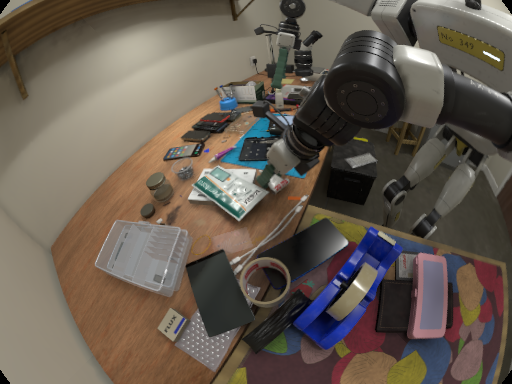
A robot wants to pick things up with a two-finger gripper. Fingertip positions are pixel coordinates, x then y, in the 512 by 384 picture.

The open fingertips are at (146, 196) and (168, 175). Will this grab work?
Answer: Yes

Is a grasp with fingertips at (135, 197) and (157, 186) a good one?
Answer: No

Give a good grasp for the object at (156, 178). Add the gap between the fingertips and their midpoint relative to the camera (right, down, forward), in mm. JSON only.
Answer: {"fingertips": [[148, 195], [170, 179]], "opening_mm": 76, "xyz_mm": [-263, -13, 467]}

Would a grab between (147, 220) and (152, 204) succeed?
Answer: No

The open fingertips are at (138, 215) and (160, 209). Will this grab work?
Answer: Yes

